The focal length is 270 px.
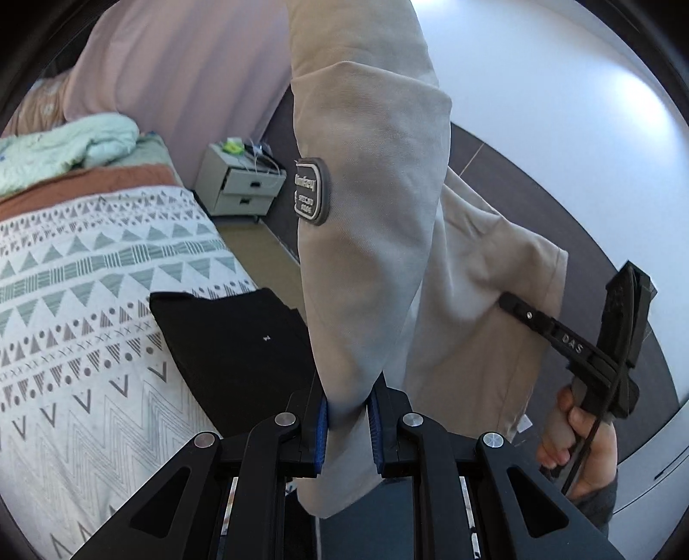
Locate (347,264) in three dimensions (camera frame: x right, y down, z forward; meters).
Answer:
(0.000, -0.011, 0.084)

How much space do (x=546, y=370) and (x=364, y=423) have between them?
50.96 inches

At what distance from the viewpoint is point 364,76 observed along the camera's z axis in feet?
0.201

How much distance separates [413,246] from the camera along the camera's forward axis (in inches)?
3.49

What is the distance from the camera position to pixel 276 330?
0.461 metres

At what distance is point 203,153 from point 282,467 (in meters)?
1.789

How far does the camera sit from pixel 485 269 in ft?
0.664

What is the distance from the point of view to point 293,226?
1.579m

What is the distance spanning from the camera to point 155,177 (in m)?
0.718

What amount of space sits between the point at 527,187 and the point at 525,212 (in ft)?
0.349

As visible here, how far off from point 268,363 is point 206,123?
1.548 metres

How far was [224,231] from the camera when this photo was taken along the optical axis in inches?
55.79

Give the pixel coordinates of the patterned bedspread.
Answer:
[86, 302]

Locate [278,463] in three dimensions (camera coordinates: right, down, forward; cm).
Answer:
(-2.0, 4.7, 6.3)

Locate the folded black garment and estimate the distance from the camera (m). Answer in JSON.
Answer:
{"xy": [241, 345], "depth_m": 0.396}

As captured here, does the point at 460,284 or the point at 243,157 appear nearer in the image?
the point at 460,284

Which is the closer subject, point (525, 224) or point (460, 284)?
point (460, 284)

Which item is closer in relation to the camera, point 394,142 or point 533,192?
point 394,142

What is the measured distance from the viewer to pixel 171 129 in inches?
39.82

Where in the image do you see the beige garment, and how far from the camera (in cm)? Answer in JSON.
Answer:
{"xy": [379, 241], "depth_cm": 8.3}
